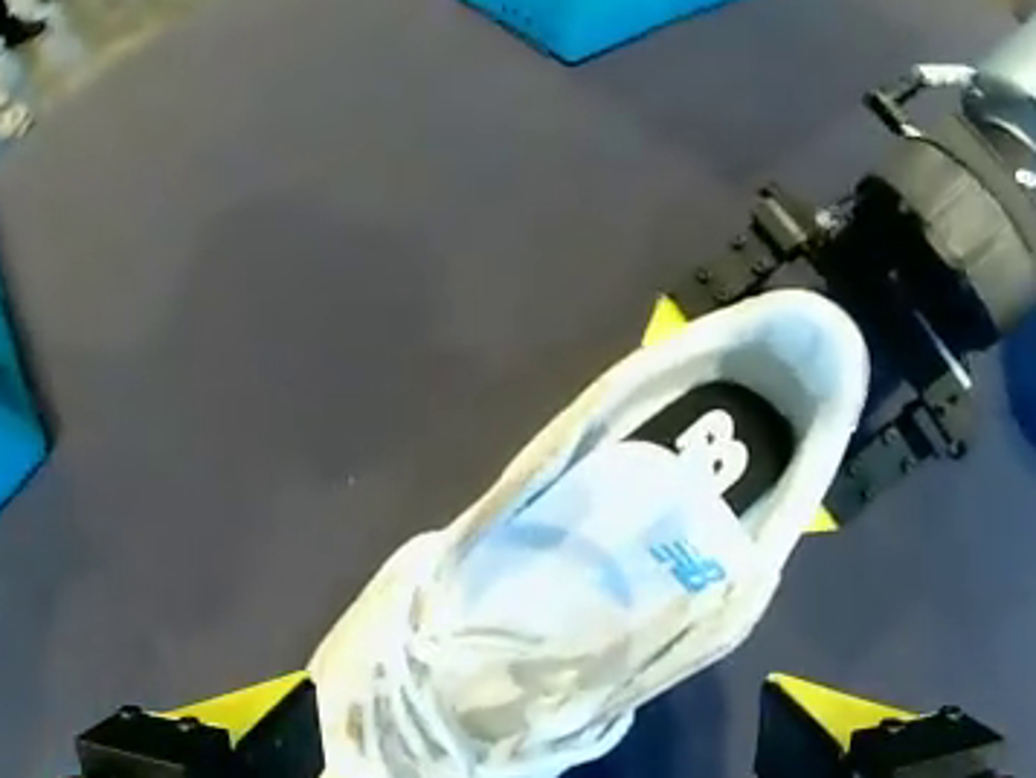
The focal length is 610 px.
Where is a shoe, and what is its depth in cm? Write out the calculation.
Position in the image: (500, 654)
Edge pixels: (490, 491), (661, 692)
Apparent span = sqrt((661 - 490)^2 + (692 - 491)^2) = 264 px
Real span ≈ 7.5 cm
Depth = focal length * real span / apparent span = 610 * 7.5 / 264 = 17.3 cm
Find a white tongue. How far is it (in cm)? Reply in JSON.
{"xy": [564, 599], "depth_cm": 17.7}
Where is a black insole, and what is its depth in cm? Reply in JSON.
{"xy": [718, 422], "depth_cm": 25.0}
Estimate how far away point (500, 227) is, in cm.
31.7
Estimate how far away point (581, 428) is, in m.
0.192
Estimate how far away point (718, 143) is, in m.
0.343
